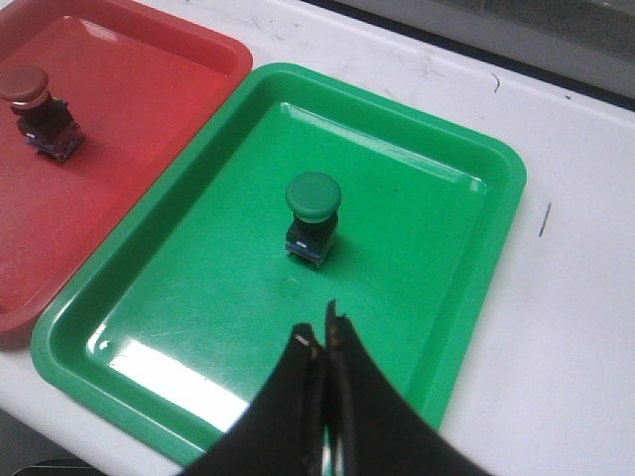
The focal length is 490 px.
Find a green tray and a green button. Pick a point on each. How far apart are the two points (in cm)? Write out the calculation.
Green tray: pixel (164, 336), depth ≈ 34.6 cm
Green button: pixel (314, 193), depth ≈ 32.6 cm
Offset across the image ≈ 14.5 cm
Depth offset = 34.6 - 32.6 = 2.0 cm
Distance = √(offset across the image² + depth offset²) = √(14.5² + 2.0²) = 14.6 cm
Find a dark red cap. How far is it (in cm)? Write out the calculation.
Location: (25, 81)
Edge pixels: (24, 64), (24, 102)
Apparent span = 102 - 64 = 38 px
True span ≈ 3.0 cm
Depth = focal length · true span / apparent span = 490 · 3.0 / 38 = 38.7 cm
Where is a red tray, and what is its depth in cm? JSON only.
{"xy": [142, 74], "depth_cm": 48.3}
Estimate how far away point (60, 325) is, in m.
0.323
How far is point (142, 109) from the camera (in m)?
0.459
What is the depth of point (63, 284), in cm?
33.5
